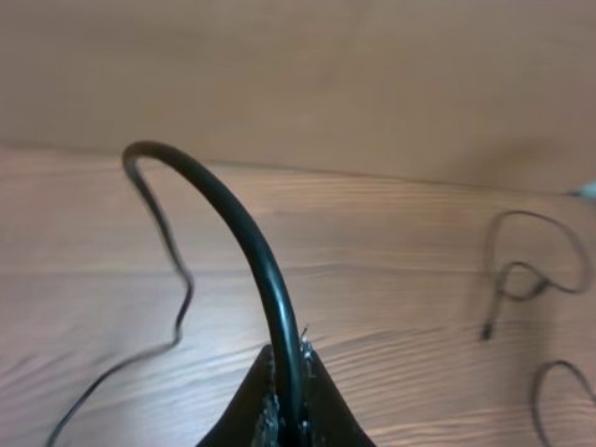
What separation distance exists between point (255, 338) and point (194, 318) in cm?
7.9

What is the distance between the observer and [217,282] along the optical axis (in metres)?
0.514

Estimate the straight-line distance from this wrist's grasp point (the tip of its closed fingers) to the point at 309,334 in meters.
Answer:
0.449

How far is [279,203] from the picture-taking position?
600mm

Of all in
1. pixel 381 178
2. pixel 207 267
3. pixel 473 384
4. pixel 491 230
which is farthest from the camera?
pixel 491 230

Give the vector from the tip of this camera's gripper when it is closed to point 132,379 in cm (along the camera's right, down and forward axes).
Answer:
(-17.8, 13.5, 33.9)

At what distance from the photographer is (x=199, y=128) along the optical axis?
0.524 metres

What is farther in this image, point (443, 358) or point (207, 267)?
point (443, 358)

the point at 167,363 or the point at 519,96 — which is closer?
the point at 167,363

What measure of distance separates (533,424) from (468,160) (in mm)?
420

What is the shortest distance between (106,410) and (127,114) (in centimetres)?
33.2

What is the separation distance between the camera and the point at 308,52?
438 mm

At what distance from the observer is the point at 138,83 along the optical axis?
1.456 feet

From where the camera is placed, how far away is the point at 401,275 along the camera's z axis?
624mm

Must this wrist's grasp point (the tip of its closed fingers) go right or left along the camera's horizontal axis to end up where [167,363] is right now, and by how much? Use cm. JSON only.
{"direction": "left", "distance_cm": 14.6}

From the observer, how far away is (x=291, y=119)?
21.01 inches

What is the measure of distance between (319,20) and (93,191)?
13.38 inches

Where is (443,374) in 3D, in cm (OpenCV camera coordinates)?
(21.0, 21.7, 57.8)

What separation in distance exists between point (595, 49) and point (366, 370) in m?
0.489

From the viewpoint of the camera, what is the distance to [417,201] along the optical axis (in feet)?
2.309

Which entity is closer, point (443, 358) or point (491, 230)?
point (443, 358)

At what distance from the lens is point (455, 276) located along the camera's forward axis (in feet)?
2.173

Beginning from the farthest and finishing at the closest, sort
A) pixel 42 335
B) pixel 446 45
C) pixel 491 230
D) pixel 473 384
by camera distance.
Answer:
pixel 491 230 → pixel 473 384 → pixel 446 45 → pixel 42 335

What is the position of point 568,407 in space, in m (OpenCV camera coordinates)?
(0.428, 0.292, 0.634)

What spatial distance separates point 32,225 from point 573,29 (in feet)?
2.152

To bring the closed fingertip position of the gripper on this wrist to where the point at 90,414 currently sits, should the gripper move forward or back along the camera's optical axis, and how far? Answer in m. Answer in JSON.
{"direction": "forward", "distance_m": 0.312}

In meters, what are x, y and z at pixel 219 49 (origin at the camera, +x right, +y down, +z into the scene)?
(-0.082, -0.181, 0.417)
